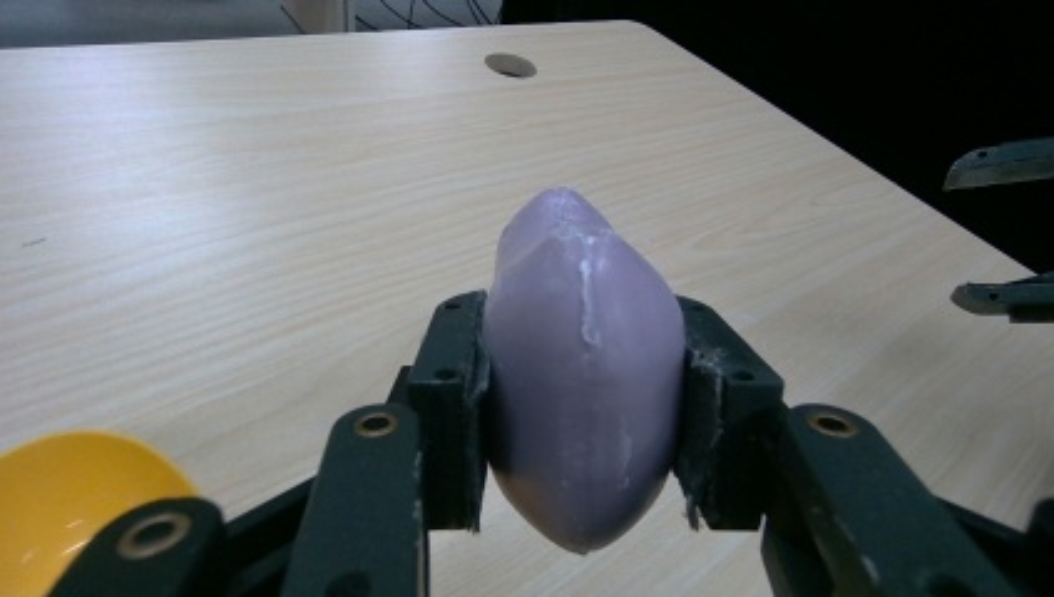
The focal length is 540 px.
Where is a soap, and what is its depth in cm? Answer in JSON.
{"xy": [582, 319], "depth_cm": 7.4}
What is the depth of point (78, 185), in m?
0.289
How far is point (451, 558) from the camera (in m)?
0.199
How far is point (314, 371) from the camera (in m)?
0.241
